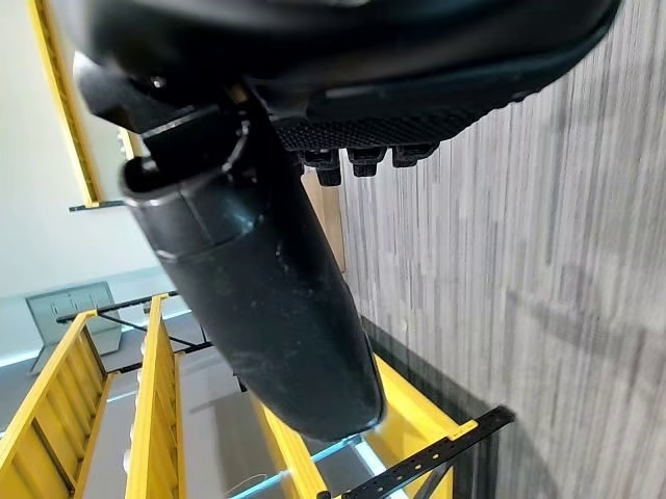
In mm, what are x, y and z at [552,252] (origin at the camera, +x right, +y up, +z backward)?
(462, 12, -659)

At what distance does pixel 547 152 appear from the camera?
620mm

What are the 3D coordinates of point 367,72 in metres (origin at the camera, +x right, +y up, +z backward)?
(0.006, 0.032, -0.054)

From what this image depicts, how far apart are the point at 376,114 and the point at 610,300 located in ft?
2.42

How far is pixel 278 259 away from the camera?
2.52 inches

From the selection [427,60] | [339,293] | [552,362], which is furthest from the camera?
[552,362]

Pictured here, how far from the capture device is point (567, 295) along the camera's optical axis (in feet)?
2.13

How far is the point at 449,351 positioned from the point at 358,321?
104.6 cm

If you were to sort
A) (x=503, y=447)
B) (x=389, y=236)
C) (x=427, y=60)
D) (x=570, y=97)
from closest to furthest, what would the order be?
(x=427, y=60), (x=570, y=97), (x=503, y=447), (x=389, y=236)

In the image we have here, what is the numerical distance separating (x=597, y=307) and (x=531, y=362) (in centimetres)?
22.5

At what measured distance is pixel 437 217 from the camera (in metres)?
0.93

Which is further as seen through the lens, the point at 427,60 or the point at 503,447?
the point at 503,447

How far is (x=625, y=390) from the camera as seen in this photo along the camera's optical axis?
1.932 feet

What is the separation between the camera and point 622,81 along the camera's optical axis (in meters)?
0.49

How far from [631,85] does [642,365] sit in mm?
476

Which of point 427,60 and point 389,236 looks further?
point 389,236

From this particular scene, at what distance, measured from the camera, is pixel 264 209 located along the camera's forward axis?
0.199ft

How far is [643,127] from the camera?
484 millimetres

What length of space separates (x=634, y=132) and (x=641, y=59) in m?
0.11

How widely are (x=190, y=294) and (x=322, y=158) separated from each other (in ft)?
0.20

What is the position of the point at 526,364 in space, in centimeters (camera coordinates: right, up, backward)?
(47.9, -26.3, -77.4)

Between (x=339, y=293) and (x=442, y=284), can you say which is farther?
(x=442, y=284)

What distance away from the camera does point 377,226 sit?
1.23 metres
